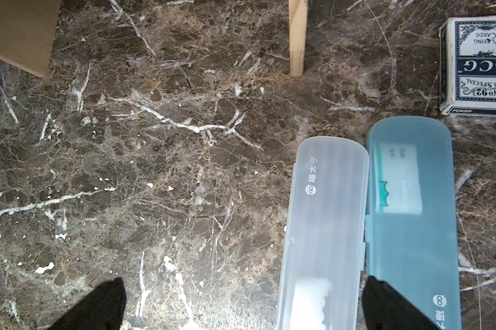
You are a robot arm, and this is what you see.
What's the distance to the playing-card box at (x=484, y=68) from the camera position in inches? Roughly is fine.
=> Approx. 10 inches
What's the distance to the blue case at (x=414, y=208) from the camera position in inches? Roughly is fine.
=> Approx. 10 inches
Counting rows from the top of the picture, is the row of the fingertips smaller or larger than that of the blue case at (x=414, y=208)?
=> Larger
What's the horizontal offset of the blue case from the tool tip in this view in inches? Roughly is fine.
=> 7 inches right
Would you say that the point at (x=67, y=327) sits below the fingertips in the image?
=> Yes
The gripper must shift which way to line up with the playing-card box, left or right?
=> Right
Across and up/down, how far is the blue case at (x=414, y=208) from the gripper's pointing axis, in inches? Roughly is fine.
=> 7 inches right, then 3 inches down
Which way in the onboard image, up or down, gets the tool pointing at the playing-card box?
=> Up
